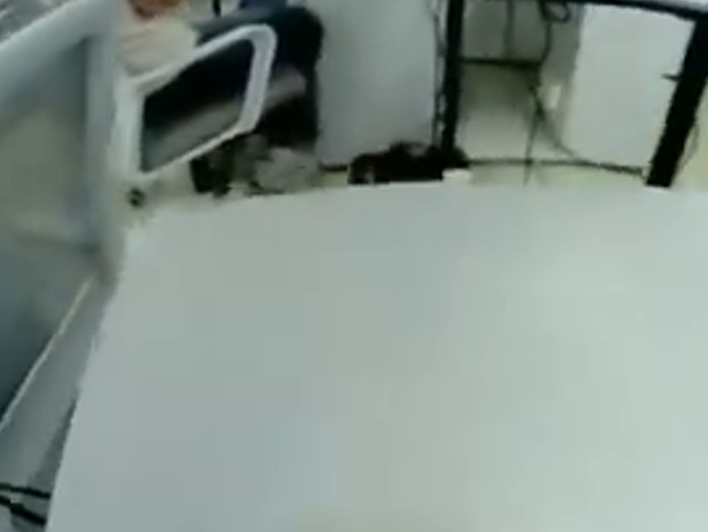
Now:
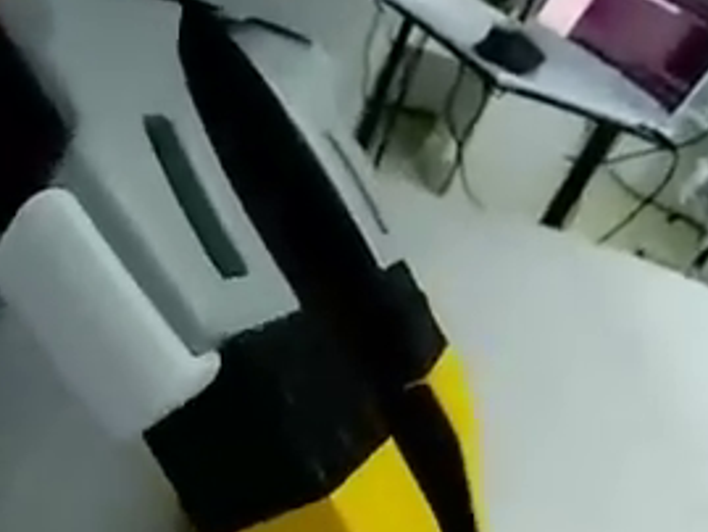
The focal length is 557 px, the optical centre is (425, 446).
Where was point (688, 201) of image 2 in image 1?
out of view
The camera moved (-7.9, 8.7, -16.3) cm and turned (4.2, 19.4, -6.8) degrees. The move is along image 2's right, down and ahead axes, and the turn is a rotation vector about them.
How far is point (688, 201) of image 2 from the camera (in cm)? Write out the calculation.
Match in image 1: out of view, so can't triangulate
Depth by eye ≈ 223.2 cm
